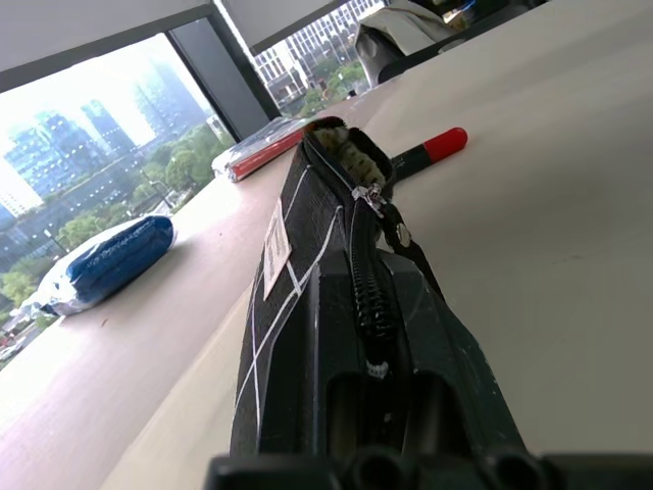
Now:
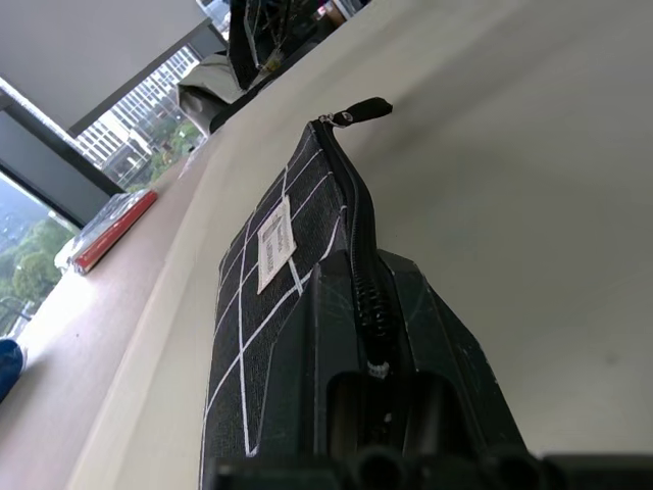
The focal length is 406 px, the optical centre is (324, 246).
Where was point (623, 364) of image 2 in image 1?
out of view
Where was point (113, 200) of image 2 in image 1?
[276, 122]
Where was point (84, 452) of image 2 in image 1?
[215, 337]
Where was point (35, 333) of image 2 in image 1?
[183, 219]
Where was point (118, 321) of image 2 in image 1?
[262, 234]
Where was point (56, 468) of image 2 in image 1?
[190, 340]
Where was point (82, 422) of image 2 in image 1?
[216, 310]
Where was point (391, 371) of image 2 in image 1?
on the gripper
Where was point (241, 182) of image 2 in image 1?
[412, 137]
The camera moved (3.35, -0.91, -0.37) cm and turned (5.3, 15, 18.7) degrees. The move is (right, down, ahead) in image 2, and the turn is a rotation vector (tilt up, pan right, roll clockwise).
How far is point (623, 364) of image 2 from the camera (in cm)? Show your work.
Same point in image 1: out of view, so can't triangulate
Estimated depth ≈ 9.8 cm
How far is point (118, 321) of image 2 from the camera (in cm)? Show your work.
Same point in image 1: (262, 234)
Lens distortion: small
Without the rotation = (262, 234) rotated by (-5.3, -15, -18.7) degrees = (153, 312)
Parallax in x = 153 - 118 = 35 px
Pixels from centre = 153 - 324 = -171 px
Depth = (focal length · move right - pixels from centre · move ahead) / parallax = (406 · 3.35 - (-171) · (-0.37)) / 35 = (1360.1 - 63.27) / 35 = 1296.83 / 35 = 37.1 cm
